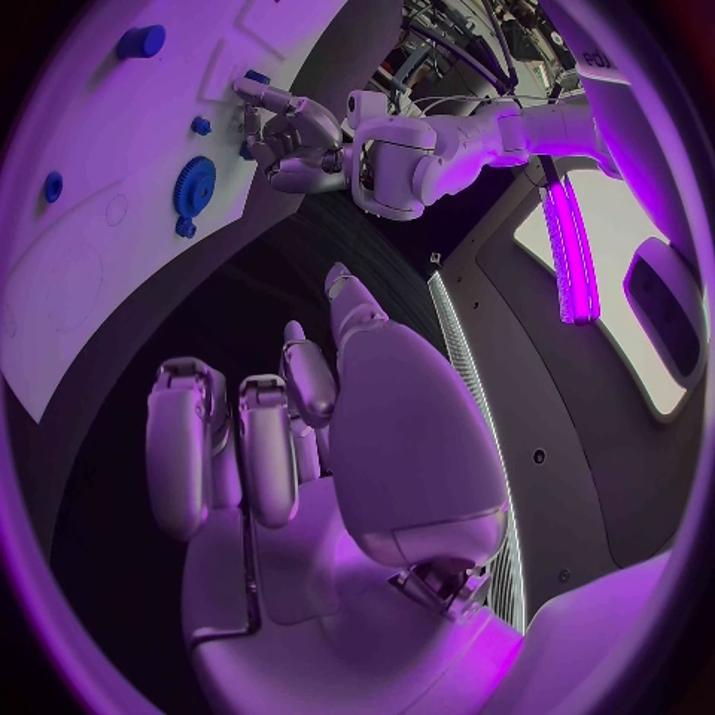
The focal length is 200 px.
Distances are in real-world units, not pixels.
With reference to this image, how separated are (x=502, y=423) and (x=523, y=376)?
33.3 cm

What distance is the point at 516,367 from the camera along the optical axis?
49.52 inches

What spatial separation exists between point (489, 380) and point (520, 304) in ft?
2.100

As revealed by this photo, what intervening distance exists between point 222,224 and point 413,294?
213.3 centimetres

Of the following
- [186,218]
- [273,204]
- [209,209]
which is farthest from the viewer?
[273,204]

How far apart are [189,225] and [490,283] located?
235.6cm

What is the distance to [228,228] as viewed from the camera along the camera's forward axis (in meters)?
0.305

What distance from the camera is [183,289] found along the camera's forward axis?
26.1cm

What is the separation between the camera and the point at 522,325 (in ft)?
4.322

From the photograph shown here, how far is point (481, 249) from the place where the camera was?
2048mm

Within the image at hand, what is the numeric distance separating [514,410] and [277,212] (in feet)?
5.468

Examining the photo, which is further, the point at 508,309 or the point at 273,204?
the point at 508,309

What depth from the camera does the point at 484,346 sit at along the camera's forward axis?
1589 millimetres

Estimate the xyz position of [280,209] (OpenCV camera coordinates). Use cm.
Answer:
(-20.8, -34.8, 50.7)

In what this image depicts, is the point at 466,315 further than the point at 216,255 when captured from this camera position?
Yes

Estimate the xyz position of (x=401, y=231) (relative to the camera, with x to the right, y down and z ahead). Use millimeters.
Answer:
(686, -1390, 2518)

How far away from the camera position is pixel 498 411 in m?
1.261

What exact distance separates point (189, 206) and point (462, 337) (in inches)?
84.13

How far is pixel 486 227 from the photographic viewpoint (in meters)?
2.097

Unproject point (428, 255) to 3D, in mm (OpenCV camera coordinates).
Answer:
(1106, -1179, 2639)

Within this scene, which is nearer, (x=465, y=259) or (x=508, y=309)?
(x=508, y=309)

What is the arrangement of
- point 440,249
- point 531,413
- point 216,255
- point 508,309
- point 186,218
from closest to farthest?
1. point 186,218
2. point 216,255
3. point 531,413
4. point 508,309
5. point 440,249

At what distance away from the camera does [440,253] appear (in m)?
2.602
